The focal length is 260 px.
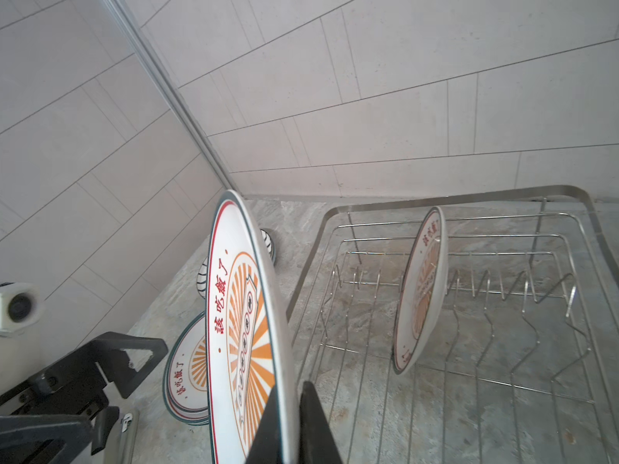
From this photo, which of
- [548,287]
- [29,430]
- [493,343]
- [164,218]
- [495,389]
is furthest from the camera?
[164,218]

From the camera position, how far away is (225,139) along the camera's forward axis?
2.452ft

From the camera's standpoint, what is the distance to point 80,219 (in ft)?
1.859

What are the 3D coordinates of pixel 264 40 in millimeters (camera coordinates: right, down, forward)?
(-89, -335, 507)

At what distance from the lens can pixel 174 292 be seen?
2.095 ft

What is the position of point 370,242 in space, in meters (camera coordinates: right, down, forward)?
(0.115, 0.022, 0.521)

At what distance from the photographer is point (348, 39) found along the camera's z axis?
44.6 cm

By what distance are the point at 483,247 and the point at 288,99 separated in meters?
0.448

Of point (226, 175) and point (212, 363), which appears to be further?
point (226, 175)

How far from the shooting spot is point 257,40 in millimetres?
514

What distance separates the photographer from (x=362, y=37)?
435mm

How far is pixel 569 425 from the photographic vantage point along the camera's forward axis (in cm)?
26.6

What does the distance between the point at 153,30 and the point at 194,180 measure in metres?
0.343

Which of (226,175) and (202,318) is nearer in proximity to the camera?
(202,318)

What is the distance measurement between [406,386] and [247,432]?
10.15 inches

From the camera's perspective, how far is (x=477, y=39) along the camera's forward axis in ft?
1.252

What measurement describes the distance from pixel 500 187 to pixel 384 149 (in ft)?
0.683

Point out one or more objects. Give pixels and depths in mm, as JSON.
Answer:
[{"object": "orange-sunburst plate", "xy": [246, 321], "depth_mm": 150}]
